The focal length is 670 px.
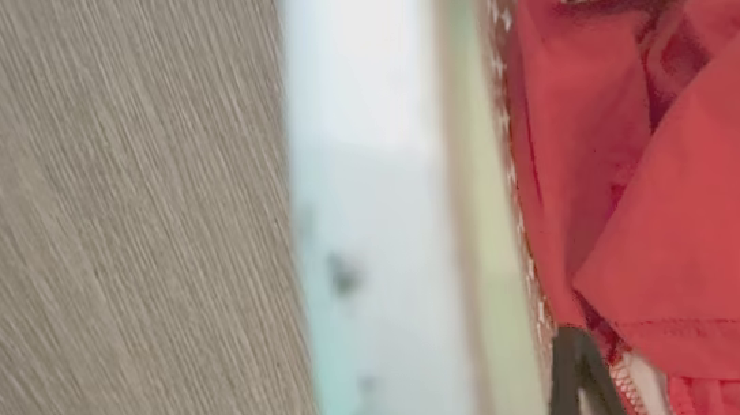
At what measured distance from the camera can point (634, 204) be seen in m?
0.13

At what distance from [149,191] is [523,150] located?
0.22 metres

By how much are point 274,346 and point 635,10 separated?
0.813 feet

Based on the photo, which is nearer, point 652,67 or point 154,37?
point 652,67

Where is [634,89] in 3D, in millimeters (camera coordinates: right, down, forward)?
(60, -28, 146)

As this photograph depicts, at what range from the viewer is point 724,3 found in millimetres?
126

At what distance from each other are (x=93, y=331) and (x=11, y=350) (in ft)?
0.13

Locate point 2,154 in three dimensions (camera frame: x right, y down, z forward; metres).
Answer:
(-0.152, -0.021, 0.328)

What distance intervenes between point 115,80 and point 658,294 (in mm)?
255

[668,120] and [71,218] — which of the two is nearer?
[668,120]

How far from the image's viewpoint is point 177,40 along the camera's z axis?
310mm

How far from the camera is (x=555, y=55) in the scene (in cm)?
14.5

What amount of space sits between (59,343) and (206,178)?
4.26 inches

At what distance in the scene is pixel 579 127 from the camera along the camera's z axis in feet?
0.48

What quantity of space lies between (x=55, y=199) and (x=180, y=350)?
86 millimetres

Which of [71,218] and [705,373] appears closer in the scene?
[705,373]

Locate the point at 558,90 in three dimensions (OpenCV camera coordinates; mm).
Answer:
(41, -26, 144)

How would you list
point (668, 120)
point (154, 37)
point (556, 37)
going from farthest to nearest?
point (154, 37)
point (556, 37)
point (668, 120)

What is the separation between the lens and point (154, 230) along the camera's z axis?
0.33m

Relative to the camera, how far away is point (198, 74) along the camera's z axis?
1.026 ft

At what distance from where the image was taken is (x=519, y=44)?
0.469ft

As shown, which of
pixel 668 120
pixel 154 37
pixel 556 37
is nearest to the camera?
pixel 668 120

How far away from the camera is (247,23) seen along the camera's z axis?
0.31 m
